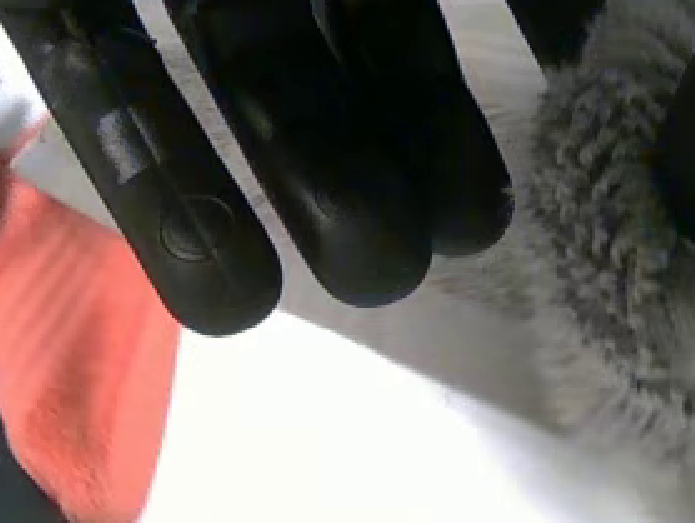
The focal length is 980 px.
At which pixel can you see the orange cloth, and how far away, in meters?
[81, 346], 0.335 meters

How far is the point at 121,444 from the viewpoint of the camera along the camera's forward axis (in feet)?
1.05

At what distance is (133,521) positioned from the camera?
0.32m

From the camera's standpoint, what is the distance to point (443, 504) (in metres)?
0.25

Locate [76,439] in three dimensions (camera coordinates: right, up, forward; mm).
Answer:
(-84, -56, 318)

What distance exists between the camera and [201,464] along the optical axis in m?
0.31

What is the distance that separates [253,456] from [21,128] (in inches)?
10.00

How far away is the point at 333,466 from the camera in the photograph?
0.28 meters

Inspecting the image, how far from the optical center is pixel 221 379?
318 millimetres

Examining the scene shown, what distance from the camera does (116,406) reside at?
1.066 feet

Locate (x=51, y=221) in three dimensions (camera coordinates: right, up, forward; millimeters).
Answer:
(-103, 14, 364)

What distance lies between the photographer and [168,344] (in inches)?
13.29
